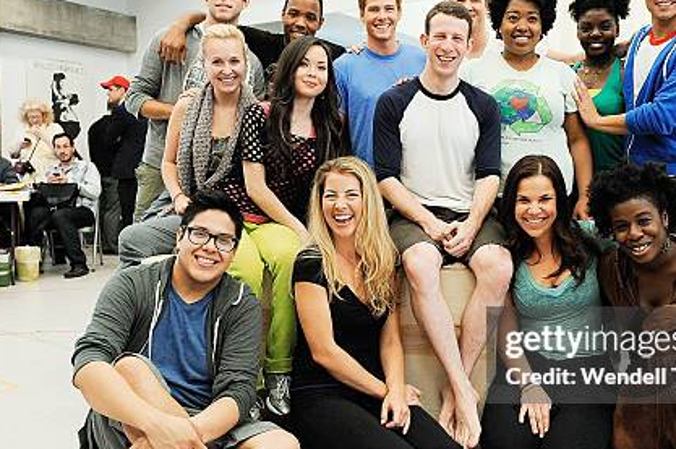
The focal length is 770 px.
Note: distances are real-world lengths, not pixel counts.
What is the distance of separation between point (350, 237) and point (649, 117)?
1200 millimetres

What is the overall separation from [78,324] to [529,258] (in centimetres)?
336

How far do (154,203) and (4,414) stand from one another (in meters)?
1.02

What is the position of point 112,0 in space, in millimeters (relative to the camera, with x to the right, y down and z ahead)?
(-3145, -3135, 11209)

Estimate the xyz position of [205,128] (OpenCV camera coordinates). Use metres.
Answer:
(-0.51, -0.37, 3.02)

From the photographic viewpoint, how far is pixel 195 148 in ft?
9.91

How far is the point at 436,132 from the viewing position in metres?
2.70

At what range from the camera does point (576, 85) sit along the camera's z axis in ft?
9.74

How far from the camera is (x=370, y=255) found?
97.6 inches

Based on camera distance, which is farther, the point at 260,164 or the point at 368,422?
the point at 260,164

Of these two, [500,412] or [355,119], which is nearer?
[500,412]

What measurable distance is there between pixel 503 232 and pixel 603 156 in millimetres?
744

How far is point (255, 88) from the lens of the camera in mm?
3482

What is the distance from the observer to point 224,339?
2254 millimetres

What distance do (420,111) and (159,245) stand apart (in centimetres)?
113

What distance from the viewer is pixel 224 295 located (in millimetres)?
2281

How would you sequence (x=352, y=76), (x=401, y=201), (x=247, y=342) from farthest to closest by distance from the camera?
(x=352, y=76) > (x=401, y=201) > (x=247, y=342)

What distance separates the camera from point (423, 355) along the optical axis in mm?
2632

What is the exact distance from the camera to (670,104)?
2731mm

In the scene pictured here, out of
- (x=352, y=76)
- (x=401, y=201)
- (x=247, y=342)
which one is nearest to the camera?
(x=247, y=342)

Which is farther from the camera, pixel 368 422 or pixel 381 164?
pixel 381 164

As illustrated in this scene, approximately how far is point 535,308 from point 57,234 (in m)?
6.35

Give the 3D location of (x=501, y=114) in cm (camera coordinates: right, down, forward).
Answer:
(62, -42, 291)
